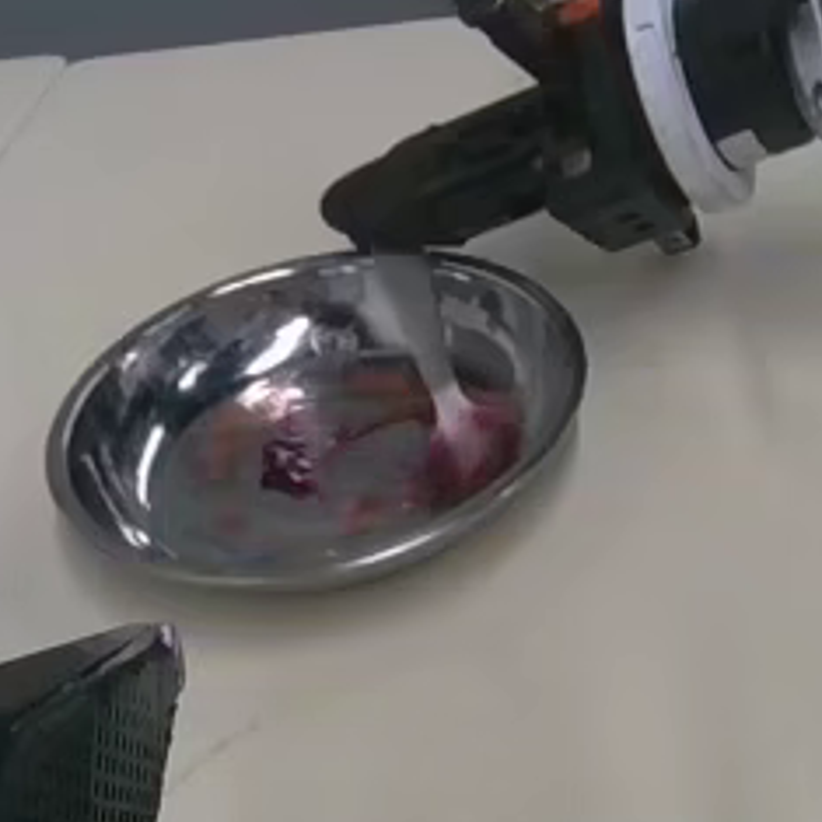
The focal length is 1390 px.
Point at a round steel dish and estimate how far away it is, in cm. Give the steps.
Location: (313, 411)
Edges: (57, 421), (575, 421)
Apparent span = 575 − 57 = 518 px
True span ≈ 13.5 cm
Depth = focal length × true span / apparent span = 1390 × 13.5 / 518 = 36.2 cm
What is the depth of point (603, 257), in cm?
43.2
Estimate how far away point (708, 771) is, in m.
0.282
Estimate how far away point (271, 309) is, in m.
0.397
